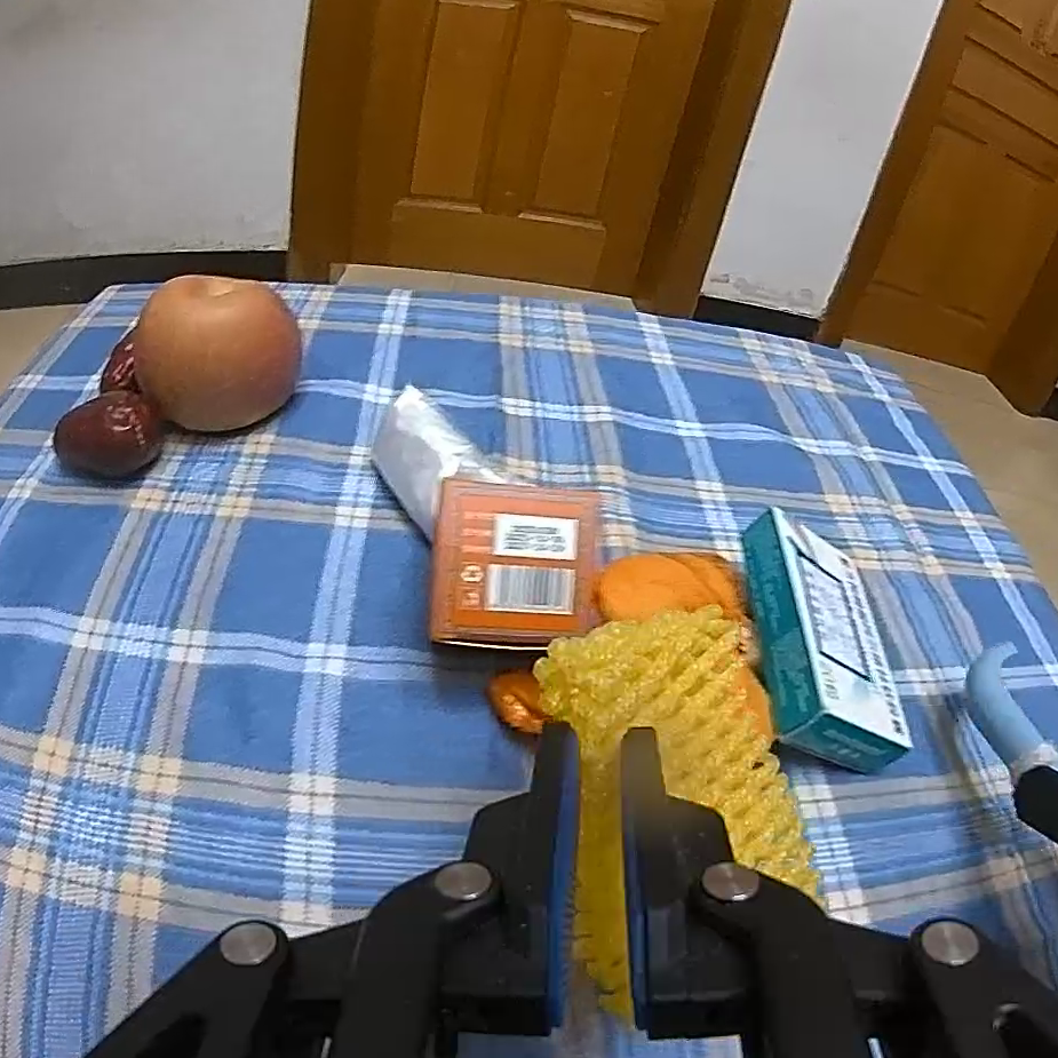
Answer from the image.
Which side of the frame, left or right, would you cut away to lose the white wrapper while keeping the apple? right
If the camera pans steadily, which direction, right or left, makes the apple drop out of view soonest? right
